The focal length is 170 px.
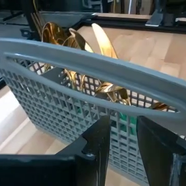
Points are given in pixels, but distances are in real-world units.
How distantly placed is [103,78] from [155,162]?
8.4 cm

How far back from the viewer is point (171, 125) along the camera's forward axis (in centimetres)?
12.7

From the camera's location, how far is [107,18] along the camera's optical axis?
759 millimetres

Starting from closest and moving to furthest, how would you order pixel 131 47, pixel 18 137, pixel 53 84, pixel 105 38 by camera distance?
pixel 53 84
pixel 105 38
pixel 18 137
pixel 131 47

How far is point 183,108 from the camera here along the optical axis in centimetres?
10.8

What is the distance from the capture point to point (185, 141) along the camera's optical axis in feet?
0.216

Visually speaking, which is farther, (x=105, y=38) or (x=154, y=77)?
(x=105, y=38)

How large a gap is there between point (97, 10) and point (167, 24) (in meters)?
2.734

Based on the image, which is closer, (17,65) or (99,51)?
(17,65)

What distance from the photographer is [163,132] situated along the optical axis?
0.247 feet

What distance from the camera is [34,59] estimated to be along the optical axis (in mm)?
182

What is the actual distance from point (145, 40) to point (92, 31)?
0.238 meters

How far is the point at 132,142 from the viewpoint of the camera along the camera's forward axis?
18.2cm

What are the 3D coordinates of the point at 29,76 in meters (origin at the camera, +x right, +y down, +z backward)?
(-0.077, -0.021, -0.210)

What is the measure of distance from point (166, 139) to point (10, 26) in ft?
14.466

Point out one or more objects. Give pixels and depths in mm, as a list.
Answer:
- gold heads (54, 34): 244 mm

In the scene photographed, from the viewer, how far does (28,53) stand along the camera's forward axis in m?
0.185

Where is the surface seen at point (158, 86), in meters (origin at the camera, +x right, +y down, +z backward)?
(0.046, -0.005, -0.115)
